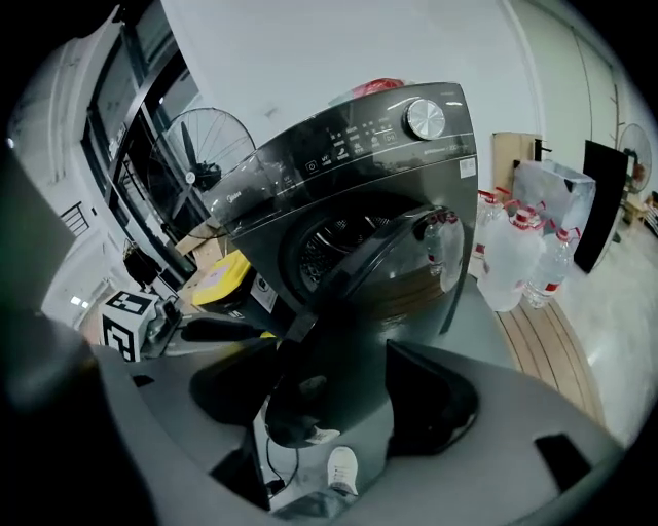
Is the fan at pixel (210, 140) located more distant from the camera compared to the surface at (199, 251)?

nope

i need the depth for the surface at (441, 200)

24.6cm

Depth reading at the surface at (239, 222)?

33.6cm

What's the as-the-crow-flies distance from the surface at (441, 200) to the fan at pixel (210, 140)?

109.1cm

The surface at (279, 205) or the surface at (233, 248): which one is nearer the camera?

the surface at (279, 205)

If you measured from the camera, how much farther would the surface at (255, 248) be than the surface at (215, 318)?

18.5cm

